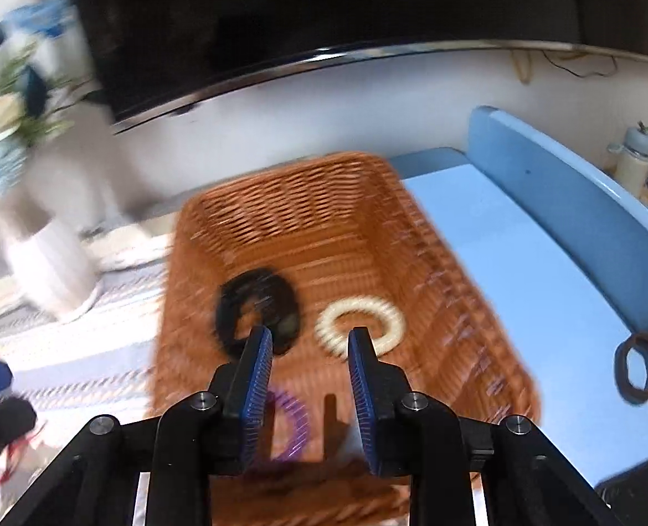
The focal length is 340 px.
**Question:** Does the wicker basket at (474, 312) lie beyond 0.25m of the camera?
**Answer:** no

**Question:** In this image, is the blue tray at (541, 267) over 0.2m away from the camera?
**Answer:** yes

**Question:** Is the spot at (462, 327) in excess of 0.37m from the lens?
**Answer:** no

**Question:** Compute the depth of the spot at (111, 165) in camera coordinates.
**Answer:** 0.342m

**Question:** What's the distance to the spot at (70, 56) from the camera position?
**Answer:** 0.232m

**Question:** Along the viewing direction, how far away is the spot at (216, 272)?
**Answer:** 0.289m

